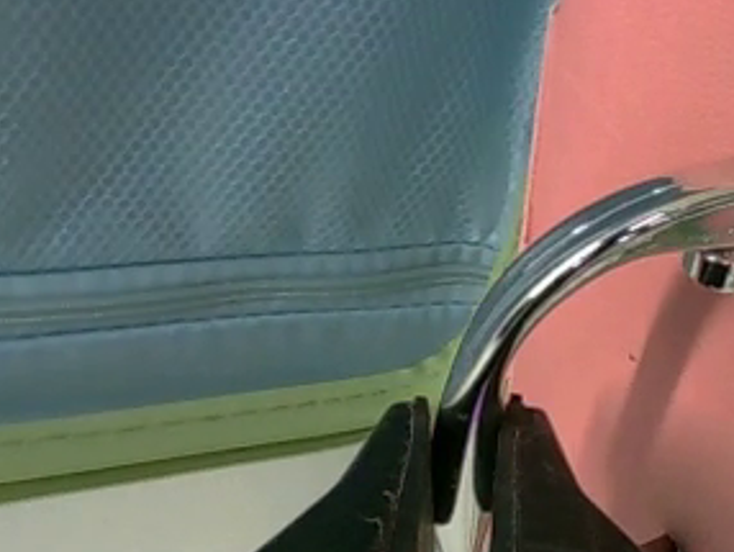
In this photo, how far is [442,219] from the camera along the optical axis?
319mm

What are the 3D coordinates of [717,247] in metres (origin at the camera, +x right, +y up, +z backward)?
(0.047, 0.004, -0.130)

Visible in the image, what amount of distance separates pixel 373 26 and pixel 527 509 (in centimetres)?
19.1

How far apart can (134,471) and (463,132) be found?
14.2 centimetres

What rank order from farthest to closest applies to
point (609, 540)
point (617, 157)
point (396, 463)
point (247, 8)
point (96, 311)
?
point (96, 311), point (247, 8), point (617, 157), point (396, 463), point (609, 540)

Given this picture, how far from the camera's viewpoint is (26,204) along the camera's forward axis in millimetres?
273

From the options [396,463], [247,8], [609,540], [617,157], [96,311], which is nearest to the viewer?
[609,540]

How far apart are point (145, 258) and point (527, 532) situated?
0.722 ft

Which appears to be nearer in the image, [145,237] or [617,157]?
[617,157]

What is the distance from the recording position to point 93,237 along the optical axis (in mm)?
287

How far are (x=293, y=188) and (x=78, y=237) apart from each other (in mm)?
59

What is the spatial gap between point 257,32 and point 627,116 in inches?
4.58

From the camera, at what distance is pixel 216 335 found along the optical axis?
1.050ft

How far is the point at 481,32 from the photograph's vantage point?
0.278m

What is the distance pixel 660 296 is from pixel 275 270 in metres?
0.170

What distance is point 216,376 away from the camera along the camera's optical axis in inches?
12.94

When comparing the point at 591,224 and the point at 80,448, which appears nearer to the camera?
the point at 591,224

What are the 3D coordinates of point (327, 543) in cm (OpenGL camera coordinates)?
(-0.3, -2.4, -9.2)

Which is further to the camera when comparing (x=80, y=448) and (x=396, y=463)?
(x=80, y=448)

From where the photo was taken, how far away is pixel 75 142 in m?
0.266

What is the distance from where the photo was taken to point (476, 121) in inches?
11.66

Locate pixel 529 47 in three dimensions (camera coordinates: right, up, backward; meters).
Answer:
(0.047, 0.065, -0.286)

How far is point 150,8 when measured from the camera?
24.8 cm
